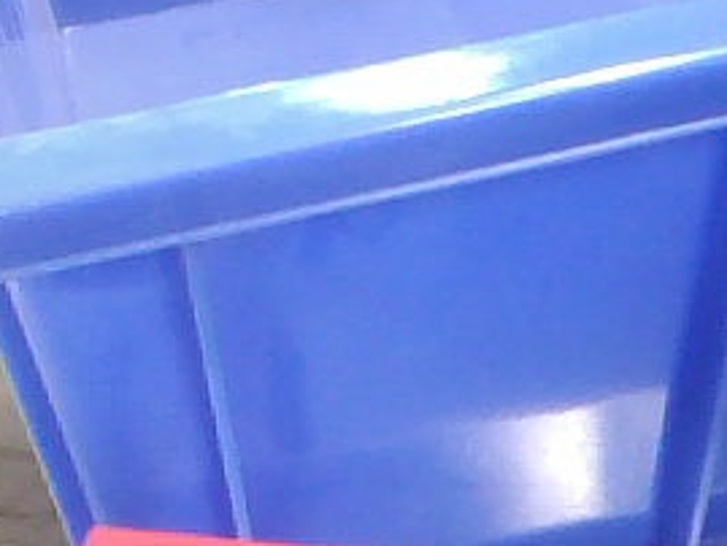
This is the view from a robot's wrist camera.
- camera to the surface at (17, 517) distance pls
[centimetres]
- 34.3 cm
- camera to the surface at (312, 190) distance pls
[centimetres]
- 19.7 cm
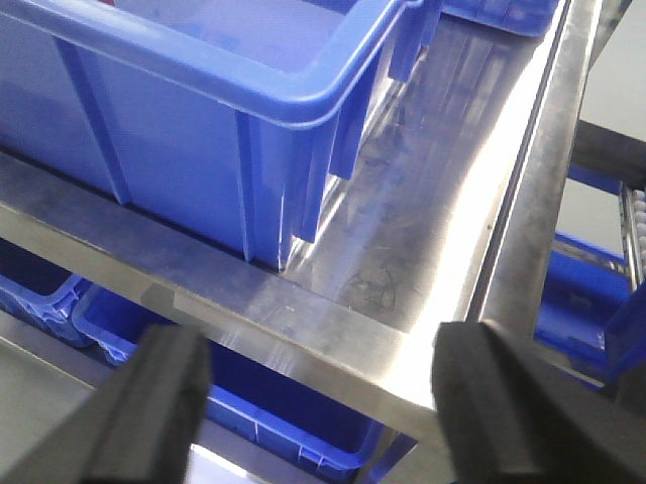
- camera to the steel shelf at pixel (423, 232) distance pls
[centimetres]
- 37.5 cm
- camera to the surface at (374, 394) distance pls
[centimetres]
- 28.6 cm
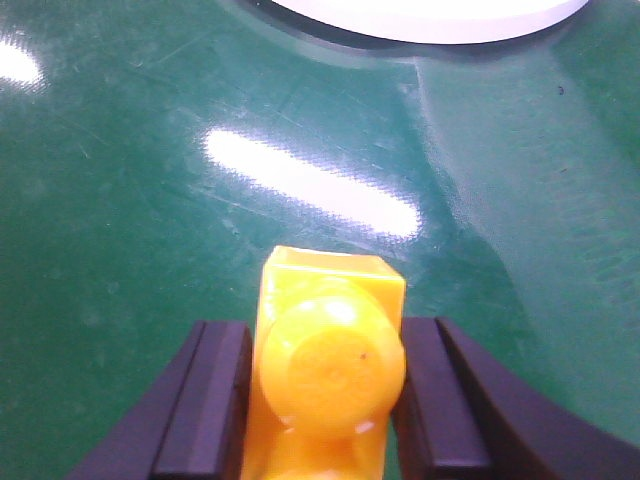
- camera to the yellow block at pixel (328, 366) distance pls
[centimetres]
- 8.9 cm
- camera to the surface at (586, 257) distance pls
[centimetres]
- 41.8 cm
